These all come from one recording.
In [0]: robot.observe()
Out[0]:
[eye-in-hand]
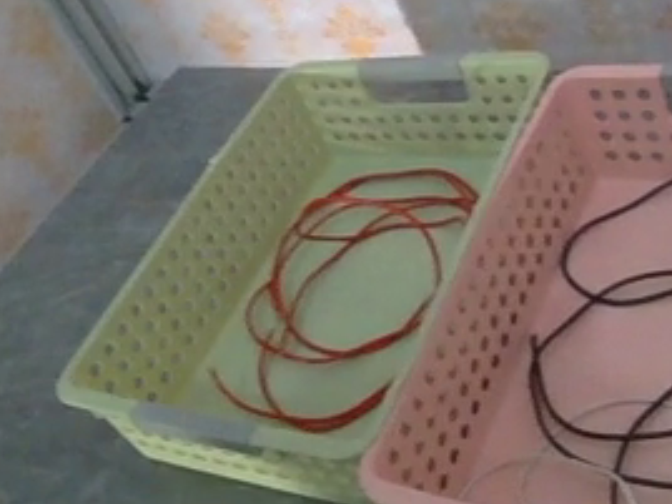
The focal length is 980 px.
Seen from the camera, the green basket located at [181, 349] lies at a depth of 63.0 centimeters.
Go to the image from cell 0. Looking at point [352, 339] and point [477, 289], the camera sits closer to point [477, 289].
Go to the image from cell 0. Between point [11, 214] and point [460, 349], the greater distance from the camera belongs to point [11, 214].
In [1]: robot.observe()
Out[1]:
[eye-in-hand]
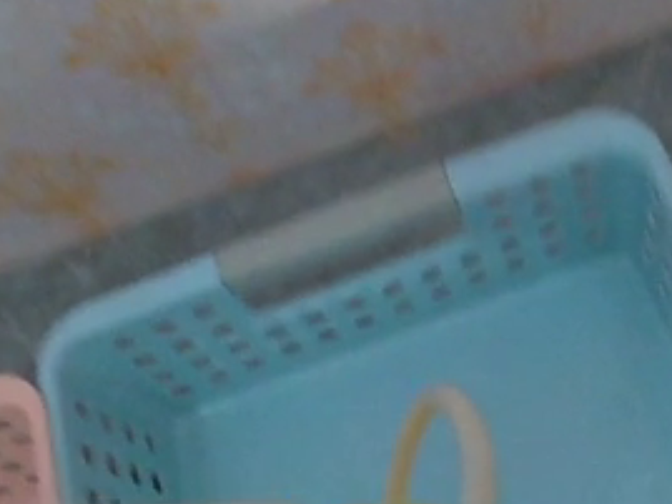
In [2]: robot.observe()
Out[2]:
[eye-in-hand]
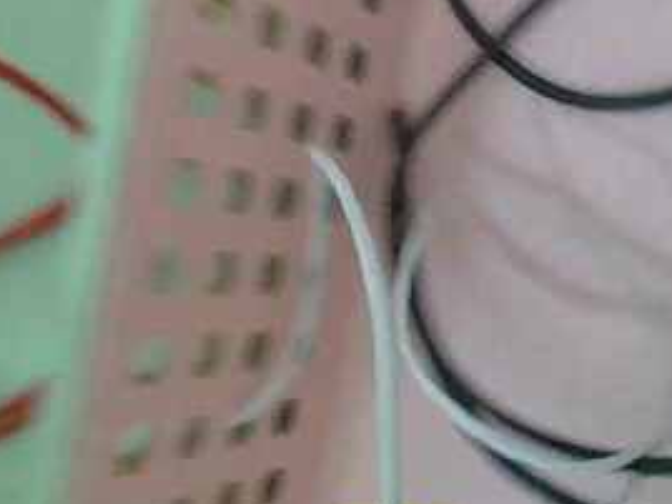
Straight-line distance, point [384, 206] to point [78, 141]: 8.4 centimeters.
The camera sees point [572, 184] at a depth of 19.7 centimeters.
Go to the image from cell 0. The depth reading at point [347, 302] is 63.0 centimeters.
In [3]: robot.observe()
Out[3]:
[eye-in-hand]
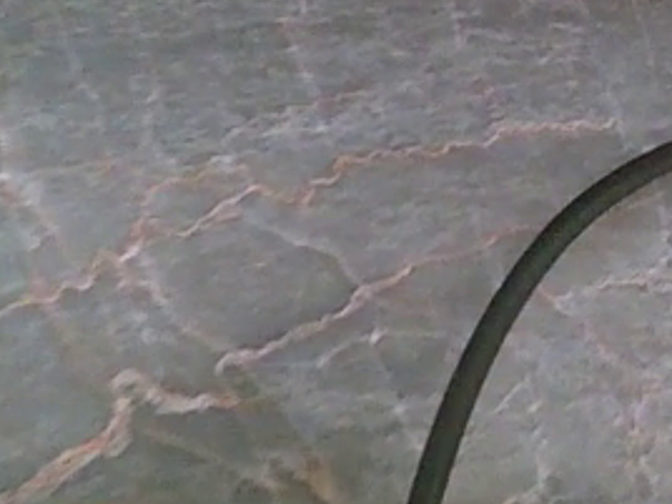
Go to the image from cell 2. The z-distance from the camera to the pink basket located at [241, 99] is 16.3 centimeters.
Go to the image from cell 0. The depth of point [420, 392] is 47.0 centimeters.
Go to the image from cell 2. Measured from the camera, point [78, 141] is 24.7 centimeters away.
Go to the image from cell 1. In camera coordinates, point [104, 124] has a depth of 39.1 centimeters.
